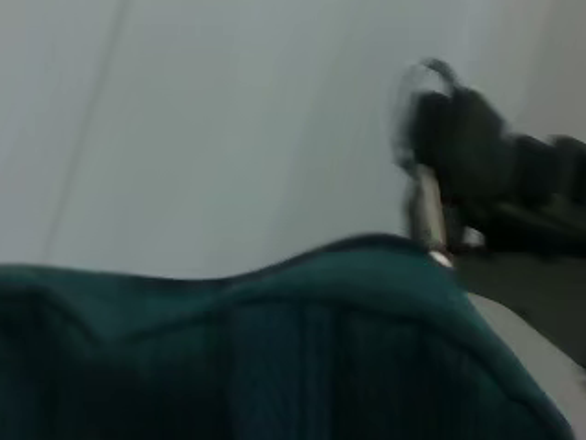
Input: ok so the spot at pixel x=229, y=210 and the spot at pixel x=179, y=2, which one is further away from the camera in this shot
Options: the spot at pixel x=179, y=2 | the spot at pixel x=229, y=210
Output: the spot at pixel x=229, y=210
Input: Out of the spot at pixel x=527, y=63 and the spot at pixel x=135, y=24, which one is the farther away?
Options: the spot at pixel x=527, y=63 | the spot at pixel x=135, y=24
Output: the spot at pixel x=527, y=63
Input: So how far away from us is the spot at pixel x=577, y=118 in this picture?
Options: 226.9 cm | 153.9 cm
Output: 153.9 cm
